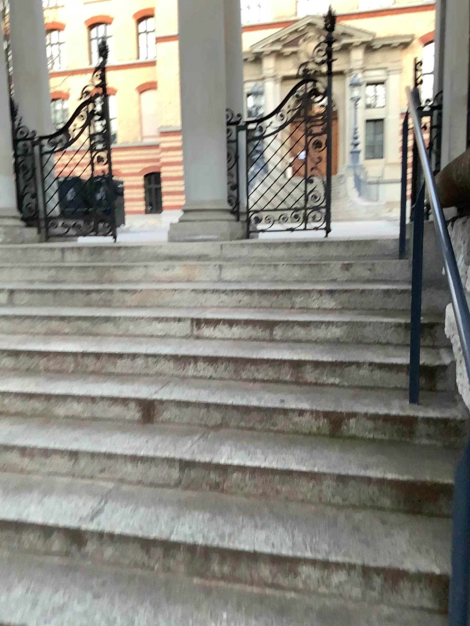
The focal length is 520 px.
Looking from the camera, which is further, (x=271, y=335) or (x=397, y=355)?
(x=271, y=335)

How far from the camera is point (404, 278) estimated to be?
334cm

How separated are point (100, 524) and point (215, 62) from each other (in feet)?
12.6

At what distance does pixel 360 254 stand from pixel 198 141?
177 centimetres

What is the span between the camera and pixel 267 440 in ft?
7.61

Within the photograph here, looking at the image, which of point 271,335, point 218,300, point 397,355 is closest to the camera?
point 397,355

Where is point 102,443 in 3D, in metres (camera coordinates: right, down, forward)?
(-0.59, 0.58, 2.33)

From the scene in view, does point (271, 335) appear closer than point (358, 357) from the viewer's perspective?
No

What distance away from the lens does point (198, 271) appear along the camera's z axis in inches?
147

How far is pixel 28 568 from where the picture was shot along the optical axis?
1.88m

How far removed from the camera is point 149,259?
3.98 meters

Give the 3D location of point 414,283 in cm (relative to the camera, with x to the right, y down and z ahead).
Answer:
(94, -15, 272)

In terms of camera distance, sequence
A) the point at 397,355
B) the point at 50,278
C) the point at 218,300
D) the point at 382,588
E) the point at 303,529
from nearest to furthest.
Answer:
the point at 382,588
the point at 303,529
the point at 397,355
the point at 218,300
the point at 50,278

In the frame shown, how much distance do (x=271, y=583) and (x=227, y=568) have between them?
0.50ft

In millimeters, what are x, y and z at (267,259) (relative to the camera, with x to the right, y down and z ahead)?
(232, -389, 3756)

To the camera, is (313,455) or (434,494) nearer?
(434,494)

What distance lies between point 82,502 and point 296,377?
1168 millimetres

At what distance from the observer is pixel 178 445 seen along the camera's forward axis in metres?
2.30

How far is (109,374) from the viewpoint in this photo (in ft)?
9.19

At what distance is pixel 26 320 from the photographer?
136 inches

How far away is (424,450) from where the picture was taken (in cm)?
216

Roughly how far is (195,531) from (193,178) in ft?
10.7

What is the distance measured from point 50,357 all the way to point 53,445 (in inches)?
30.2
